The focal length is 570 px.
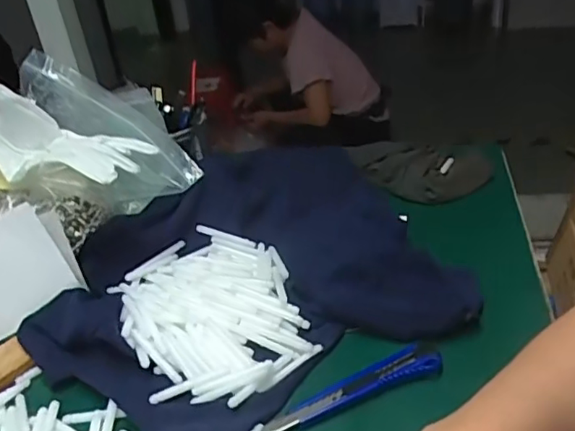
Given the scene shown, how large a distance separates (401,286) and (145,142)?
0.853ft

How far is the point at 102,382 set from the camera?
40.8 centimetres

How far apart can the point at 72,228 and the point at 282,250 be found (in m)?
0.173

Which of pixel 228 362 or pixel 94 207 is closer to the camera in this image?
pixel 228 362

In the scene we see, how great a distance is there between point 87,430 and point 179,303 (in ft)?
0.349

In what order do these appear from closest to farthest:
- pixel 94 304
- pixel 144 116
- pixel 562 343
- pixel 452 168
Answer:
pixel 562 343 < pixel 94 304 < pixel 144 116 < pixel 452 168

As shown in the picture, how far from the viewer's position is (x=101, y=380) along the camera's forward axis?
0.409 m

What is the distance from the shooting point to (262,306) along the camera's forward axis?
0.436 m

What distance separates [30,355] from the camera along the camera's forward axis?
1.433 feet

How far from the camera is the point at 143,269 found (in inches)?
19.90

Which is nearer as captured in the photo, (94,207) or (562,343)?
(562,343)

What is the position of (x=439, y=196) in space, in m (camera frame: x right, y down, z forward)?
(0.154, -0.019, 0.573)

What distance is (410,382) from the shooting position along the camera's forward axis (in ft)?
1.262

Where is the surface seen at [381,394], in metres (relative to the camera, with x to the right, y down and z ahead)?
(0.063, 0.120, 0.380)

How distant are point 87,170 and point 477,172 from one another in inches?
15.18

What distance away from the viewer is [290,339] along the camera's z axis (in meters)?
0.421

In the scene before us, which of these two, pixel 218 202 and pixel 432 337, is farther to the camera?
pixel 218 202

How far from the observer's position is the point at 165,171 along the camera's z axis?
518mm

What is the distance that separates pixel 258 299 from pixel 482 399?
0.631ft

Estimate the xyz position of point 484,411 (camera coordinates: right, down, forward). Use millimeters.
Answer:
(98, 97, 278)

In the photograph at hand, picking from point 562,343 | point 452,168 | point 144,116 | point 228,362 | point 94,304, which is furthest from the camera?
point 452,168

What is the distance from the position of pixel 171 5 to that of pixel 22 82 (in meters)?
2.014

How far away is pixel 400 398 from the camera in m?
0.380
